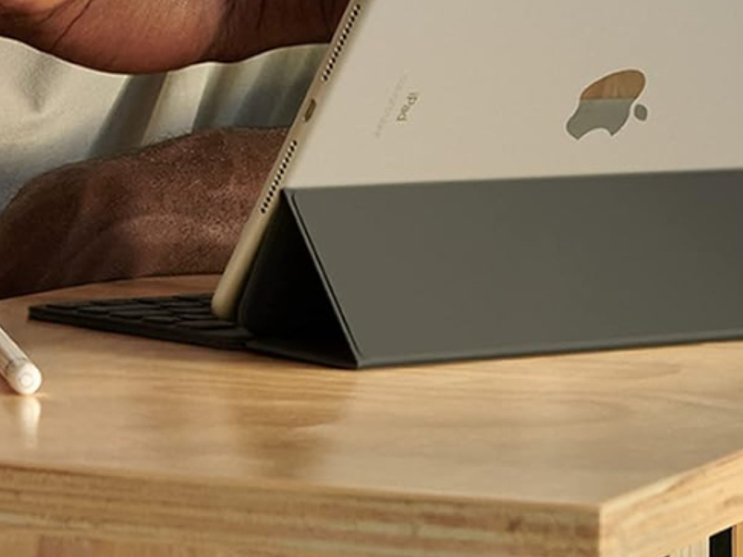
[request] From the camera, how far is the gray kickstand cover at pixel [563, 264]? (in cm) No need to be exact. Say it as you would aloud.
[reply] One hundred eighteen centimetres.
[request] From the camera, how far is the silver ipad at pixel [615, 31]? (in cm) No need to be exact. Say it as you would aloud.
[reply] One hundred sixteen centimetres.
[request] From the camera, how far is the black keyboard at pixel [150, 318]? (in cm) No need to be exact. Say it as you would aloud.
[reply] One hundred twenty-four centimetres.
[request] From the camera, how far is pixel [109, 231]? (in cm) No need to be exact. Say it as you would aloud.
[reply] One hundred fifty-two centimetres.
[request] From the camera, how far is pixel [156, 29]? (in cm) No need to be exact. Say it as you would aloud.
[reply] One hundred thirty-eight centimetres.
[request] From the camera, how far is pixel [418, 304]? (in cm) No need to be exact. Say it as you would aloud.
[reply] One hundred fifteen centimetres.
